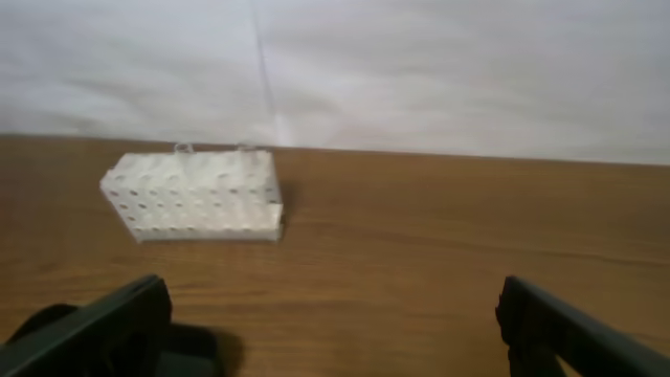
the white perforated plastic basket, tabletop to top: 9.3 cm
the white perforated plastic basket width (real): 10.5 cm
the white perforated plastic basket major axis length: 19.4 cm
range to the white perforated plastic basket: 37.5 cm
